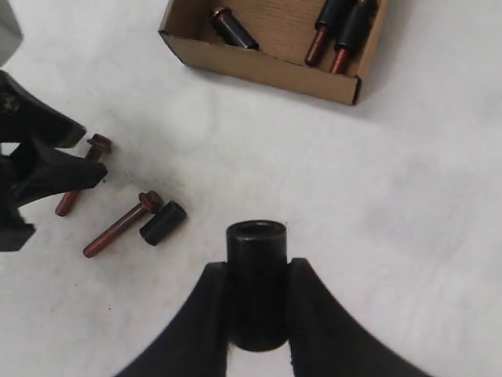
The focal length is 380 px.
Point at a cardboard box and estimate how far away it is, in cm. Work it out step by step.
Pixel: (259, 67)
Opposite edges: (172, 53), (372, 53)
Span in the image = 372 - 172 = 200 px
Real span ≈ 16.0 cm
Depth = focal length × real span / span in the image = 380 × 16.0 / 200 = 30.4 cm
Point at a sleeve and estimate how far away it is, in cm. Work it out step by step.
Pixel: (256, 243)
Opposite edges: (256, 220), (256, 351)
Span in the image = 351 - 220 = 131 px
Real span ≈ 3.6 cm
Depth = focal length × real span / span in the image = 380 × 3.6 / 131 = 10.4 cm
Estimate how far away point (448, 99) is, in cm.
29.3
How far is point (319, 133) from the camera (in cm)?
30.9
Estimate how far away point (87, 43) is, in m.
0.37
